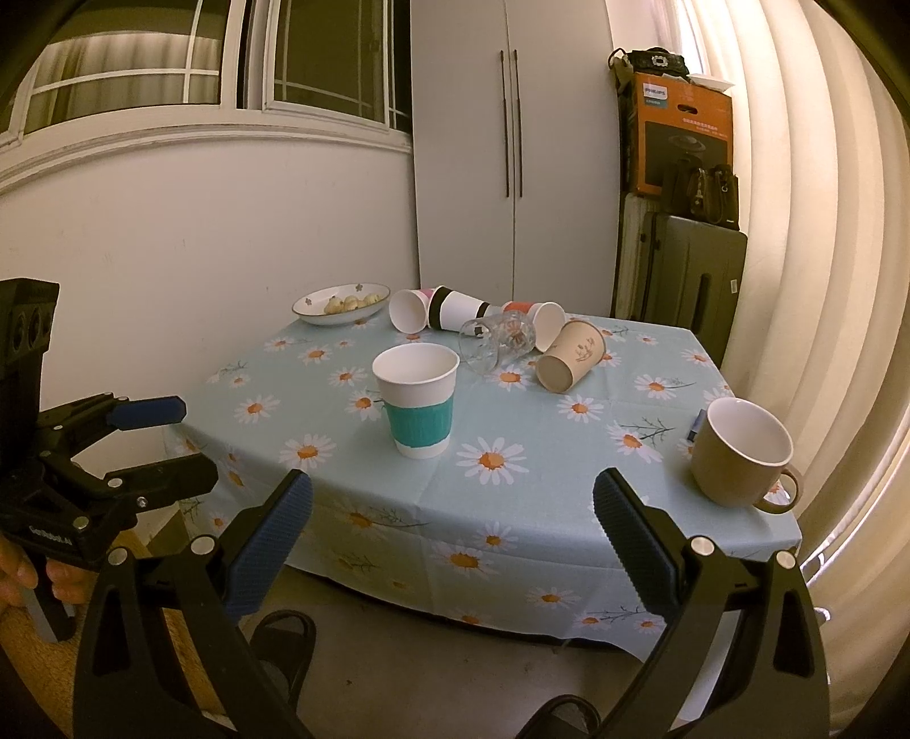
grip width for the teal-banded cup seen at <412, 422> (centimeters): 6.1
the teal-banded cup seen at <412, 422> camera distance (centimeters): 29.7
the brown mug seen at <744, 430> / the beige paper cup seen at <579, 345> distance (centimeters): 22.2
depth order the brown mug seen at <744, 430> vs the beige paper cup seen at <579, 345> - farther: beige paper cup
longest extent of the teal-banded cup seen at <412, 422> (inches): 4.2
